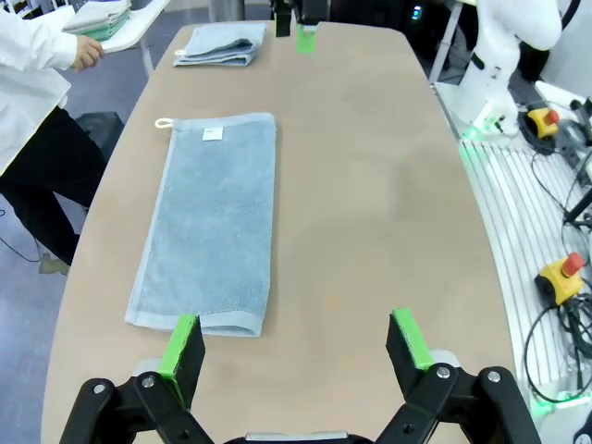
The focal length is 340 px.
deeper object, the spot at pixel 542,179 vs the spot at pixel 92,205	spot at pixel 542,179
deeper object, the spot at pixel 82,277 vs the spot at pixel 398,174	spot at pixel 398,174
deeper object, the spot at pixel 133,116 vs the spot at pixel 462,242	spot at pixel 133,116
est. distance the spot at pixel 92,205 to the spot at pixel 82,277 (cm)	12.1
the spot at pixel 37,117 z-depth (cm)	56.8
